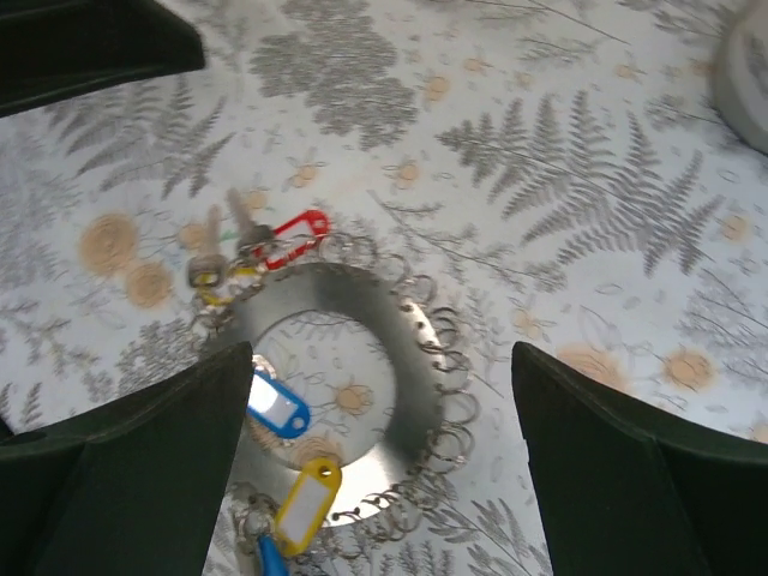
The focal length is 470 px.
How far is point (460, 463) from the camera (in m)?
0.241
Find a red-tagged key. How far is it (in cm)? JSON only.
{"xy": [310, 222], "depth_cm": 27.9}
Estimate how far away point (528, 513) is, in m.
0.233
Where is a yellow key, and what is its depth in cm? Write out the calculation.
Location: (303, 513)
Endpoints: (288, 496), (324, 517)
Apparent size = √((324 - 288)² + (517 - 496)²) = 42 px
Actual size ≈ 2.2 cm
Distance from the camera = focal length × actual size / apparent size = 470 × 2.2 / 42 = 24.6 cm
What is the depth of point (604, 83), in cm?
27.4
